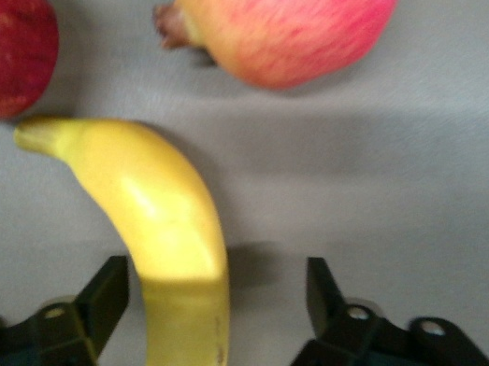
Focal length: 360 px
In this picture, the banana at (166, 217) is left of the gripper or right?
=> For the banana at (166, 217), it's left.
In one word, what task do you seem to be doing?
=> Grasping
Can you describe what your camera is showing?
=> A yellow banana, a pinkish-red and yellow fruit that looks like a pomegranate, and part of a dark red fruit lie on a grey surface, with two black gripper fingers at the bottom of the view.
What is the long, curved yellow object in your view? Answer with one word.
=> Banana
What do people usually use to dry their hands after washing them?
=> A towel
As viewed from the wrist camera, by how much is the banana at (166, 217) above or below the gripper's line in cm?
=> Roughly 3.8 cm up.
